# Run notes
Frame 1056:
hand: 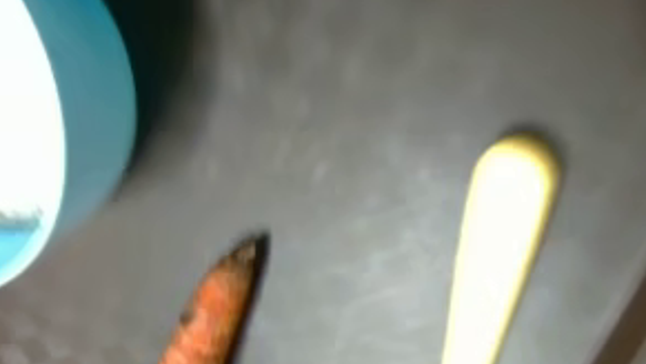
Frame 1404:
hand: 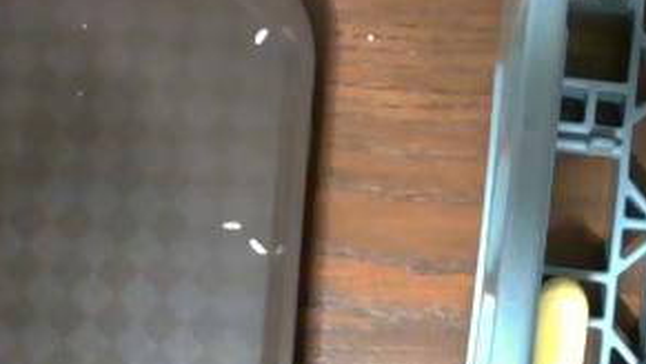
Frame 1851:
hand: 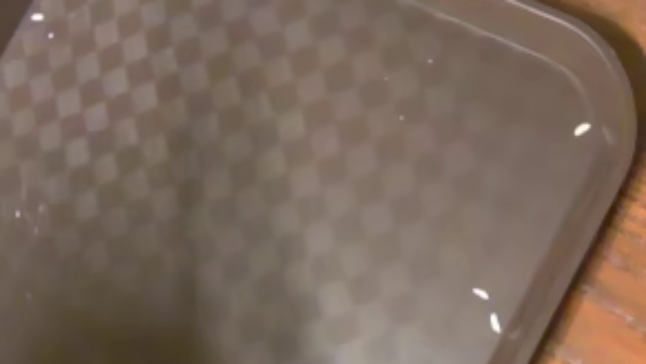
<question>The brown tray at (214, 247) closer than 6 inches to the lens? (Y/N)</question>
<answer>N</answer>
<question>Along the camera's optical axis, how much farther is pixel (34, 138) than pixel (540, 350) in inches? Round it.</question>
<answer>4</answer>
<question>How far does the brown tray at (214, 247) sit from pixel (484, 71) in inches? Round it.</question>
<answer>5</answer>
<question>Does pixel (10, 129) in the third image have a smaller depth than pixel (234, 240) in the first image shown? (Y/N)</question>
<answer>N</answer>
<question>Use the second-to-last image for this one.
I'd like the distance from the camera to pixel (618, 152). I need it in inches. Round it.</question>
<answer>9</answer>
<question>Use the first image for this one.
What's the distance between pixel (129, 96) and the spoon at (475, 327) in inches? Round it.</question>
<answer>5</answer>
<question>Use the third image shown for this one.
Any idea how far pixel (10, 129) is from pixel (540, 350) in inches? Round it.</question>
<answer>10</answer>
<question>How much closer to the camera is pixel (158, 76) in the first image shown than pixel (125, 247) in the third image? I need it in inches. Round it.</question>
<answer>3</answer>
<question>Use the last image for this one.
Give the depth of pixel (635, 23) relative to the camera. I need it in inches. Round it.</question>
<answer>10</answer>
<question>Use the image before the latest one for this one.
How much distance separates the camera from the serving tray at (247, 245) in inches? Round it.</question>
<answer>11</answer>
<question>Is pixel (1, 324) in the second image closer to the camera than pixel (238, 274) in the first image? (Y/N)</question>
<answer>N</answer>
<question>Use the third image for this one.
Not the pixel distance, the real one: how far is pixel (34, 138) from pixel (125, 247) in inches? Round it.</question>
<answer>3</answer>
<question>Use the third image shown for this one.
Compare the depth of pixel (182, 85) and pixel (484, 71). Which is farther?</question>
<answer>pixel (182, 85)</answer>
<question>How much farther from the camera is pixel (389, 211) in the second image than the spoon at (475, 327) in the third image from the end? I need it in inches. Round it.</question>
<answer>2</answer>
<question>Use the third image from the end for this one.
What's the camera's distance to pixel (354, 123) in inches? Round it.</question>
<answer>9</answer>
